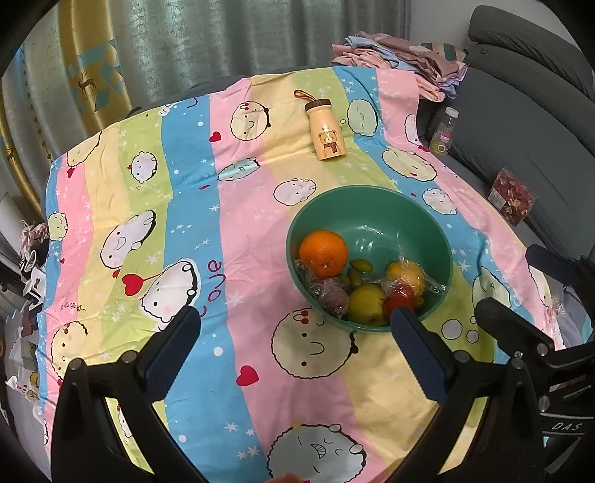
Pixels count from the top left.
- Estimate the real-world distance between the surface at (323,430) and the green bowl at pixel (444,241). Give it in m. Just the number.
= 0.268
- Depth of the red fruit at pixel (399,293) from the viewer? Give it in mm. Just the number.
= 236
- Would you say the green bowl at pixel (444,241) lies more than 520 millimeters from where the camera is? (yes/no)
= no
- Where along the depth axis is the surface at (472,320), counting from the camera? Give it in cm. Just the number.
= 25.2
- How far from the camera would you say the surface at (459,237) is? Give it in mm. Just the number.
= 359
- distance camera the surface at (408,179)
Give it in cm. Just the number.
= 47.0
